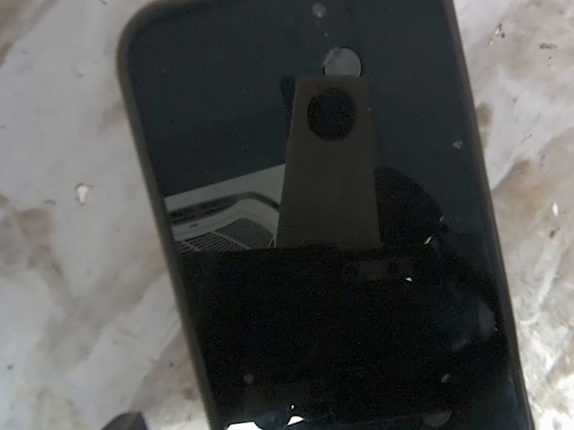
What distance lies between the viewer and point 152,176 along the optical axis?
11.6 cm

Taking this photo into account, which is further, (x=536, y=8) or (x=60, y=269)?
(x=60, y=269)

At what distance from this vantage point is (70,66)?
123 mm

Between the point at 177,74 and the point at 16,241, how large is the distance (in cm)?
5.4

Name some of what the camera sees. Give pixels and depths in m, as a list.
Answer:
- phone case (463,85): 0.112 m

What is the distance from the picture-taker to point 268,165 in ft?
0.37

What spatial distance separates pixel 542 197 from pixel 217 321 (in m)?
0.08

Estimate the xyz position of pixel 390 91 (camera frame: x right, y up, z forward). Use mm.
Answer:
(24, 27, 111)

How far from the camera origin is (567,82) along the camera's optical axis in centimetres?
11.3

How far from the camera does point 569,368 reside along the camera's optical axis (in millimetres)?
124

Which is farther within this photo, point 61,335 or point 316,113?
point 61,335

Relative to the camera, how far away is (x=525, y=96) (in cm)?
11.4

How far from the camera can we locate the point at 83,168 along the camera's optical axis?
12.7 cm

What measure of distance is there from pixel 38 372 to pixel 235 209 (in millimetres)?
62

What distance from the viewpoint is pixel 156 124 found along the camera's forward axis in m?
0.11

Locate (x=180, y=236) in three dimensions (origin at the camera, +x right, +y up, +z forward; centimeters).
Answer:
(-2.2, -0.4, 11.8)

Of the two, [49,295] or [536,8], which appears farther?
[49,295]
